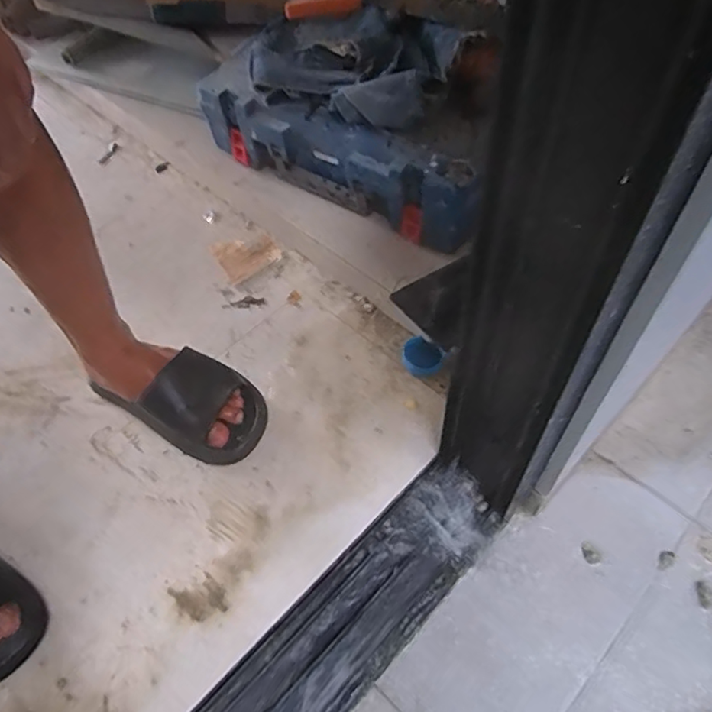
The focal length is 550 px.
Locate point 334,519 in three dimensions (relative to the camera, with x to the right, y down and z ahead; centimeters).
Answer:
(-2.6, 19.3, 65.6)

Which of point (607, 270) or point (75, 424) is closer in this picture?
point (607, 270)

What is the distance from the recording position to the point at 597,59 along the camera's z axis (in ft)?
0.870

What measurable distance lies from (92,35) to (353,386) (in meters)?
1.083

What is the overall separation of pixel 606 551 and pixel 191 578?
490 mm

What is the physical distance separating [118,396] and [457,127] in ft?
1.987

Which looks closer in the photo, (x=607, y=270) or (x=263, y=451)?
(x=607, y=270)

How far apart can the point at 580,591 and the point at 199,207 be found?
2.738 feet

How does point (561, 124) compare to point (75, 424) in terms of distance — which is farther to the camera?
point (75, 424)

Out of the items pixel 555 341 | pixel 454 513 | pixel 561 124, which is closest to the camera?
pixel 561 124

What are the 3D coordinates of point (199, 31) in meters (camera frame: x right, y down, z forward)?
(-0.319, -0.658, 1.125)

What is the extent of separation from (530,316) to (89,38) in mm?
1309

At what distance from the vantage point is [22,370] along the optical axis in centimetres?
80.5

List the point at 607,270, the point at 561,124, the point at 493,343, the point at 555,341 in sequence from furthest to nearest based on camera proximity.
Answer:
the point at 493,343 > the point at 555,341 > the point at 607,270 > the point at 561,124

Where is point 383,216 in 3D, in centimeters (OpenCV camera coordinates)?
(4.2, -21.5, 85.5)

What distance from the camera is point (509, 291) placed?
41.6 cm

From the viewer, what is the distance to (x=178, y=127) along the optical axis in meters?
1.028

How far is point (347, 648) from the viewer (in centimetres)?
59.7

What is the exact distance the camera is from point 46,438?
0.735 m

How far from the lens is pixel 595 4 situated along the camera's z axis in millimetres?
255

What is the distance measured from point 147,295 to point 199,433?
301 millimetres

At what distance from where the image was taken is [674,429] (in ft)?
2.489

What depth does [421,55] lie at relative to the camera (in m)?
0.796
